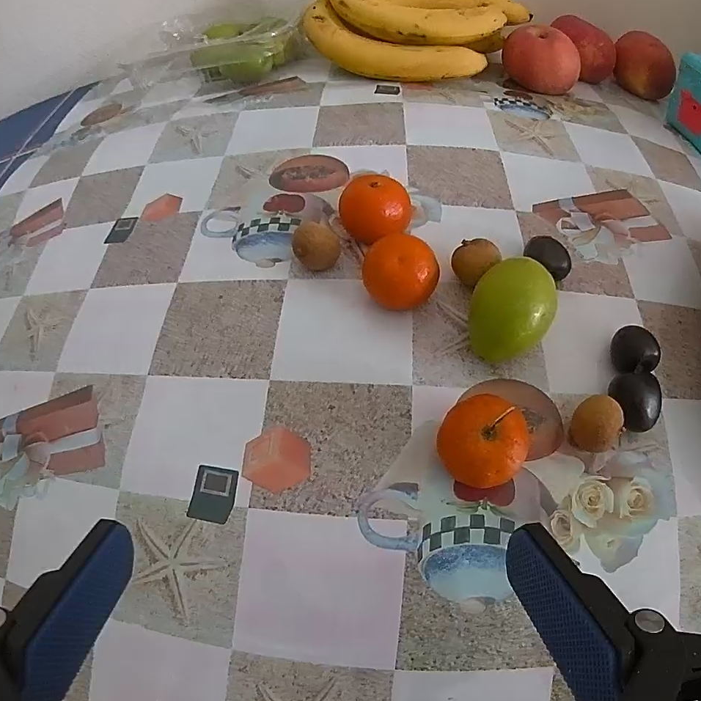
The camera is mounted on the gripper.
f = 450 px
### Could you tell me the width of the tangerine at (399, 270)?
Close to 3.5 cm.

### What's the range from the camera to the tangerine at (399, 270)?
Maybe 19.6 cm.

